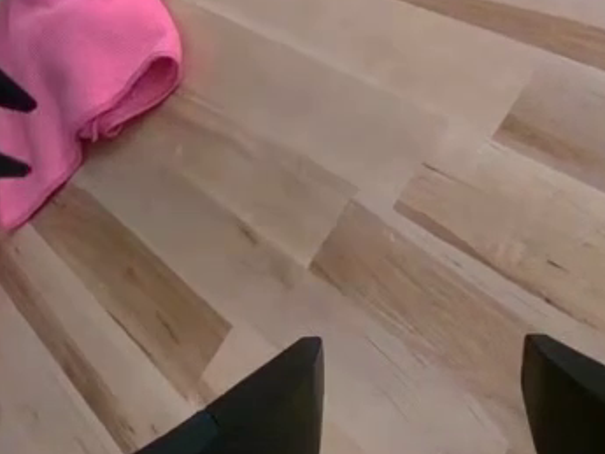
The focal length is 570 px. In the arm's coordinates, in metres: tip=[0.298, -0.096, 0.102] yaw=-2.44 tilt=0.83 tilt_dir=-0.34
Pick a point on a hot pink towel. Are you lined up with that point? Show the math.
Hot pink towel: at (81, 39)
Where the gripper would land if lowered straight down: (555, 405)
Error right in the image ≈ -0.256 m
Error up in the image ≈ 0.228 m
Image right, in the arm's axes = (cos(yaw), sin(yaw)) = (cos(-2.44), sin(-2.44)) = (-0.764, -0.645)
Image up, in the arm's axes = (-sin(yaw), cos(yaw)) = (0.645, -0.764)
Move = error right × image right + error up × image up = -0.256 × (-0.764, -0.645) + 0.228 × (0.645, -0.764) = (0.343, -0.009) m
Target = tip + move = (0.298, -0.096) + (0.343, -0.009) = (0.641, -0.105) m
Distance to move = √(0.343² + (-0.009)²) = 0.343 m
Lined up (within 0.02 m)? 0.343 ≥ 0.02, so no
